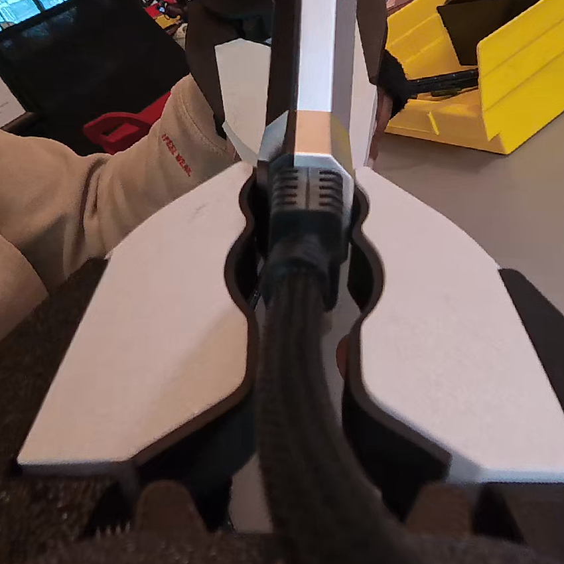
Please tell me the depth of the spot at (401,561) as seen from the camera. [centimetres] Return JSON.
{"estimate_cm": 5.4}
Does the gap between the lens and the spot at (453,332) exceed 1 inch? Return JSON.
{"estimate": true}
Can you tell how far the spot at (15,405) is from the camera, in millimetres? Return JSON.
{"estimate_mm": 74}
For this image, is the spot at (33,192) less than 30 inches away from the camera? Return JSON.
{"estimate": true}
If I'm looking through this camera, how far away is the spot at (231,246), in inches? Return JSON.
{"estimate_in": 3.9}
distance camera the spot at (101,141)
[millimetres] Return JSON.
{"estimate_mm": 1028}
